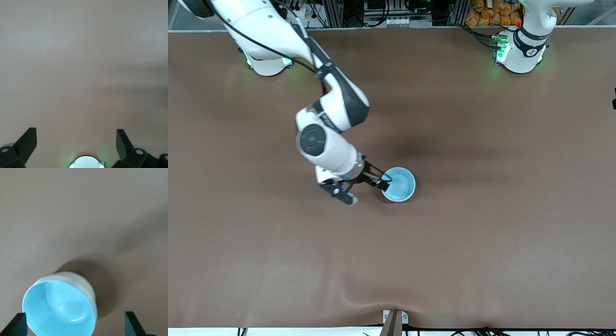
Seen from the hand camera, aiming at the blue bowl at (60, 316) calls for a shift down.
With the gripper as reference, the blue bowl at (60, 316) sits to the left.
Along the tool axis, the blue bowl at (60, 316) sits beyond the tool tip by 0.13m.
